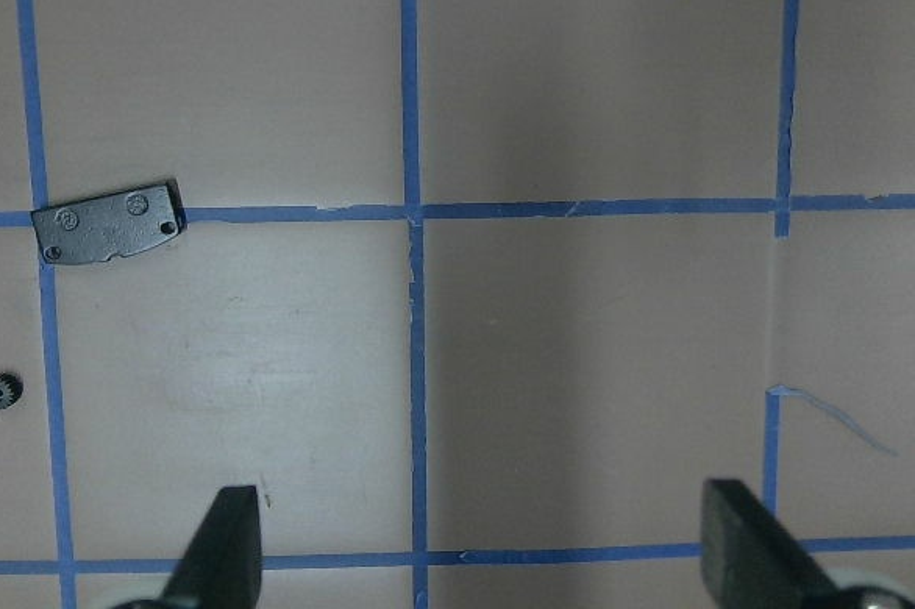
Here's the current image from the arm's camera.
Please find the distance between the gear and the gripper's fingertips. Reply in plain English.
=> Right now, the gear is 419 mm from the gripper tips.
